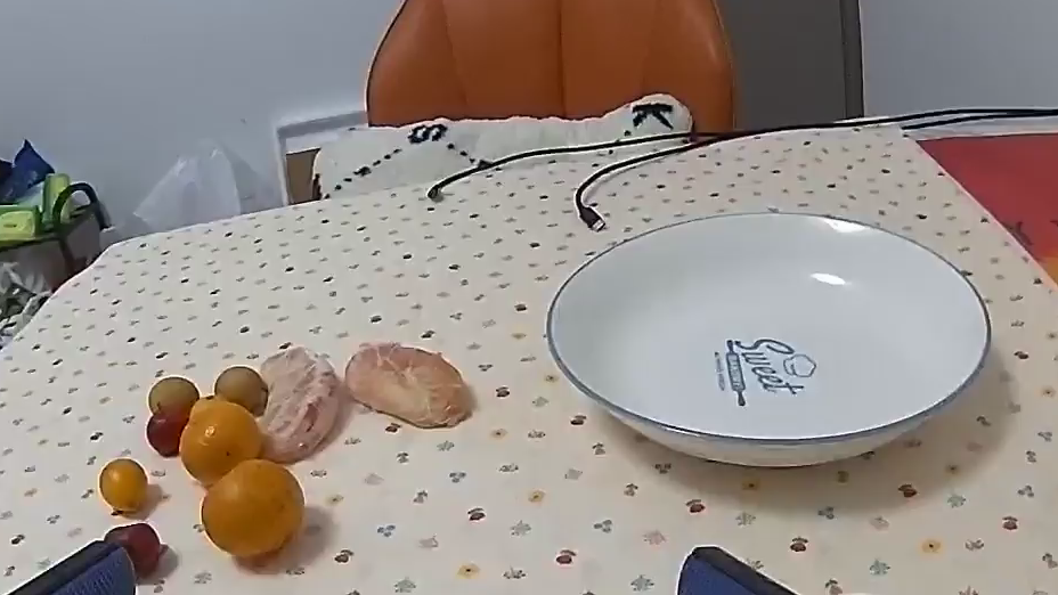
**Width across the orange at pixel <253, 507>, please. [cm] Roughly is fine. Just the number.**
4

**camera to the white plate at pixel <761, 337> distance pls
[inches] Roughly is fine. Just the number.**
16

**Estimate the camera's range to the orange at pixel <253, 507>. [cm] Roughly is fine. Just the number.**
33

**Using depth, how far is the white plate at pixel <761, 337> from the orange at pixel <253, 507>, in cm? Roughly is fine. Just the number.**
25

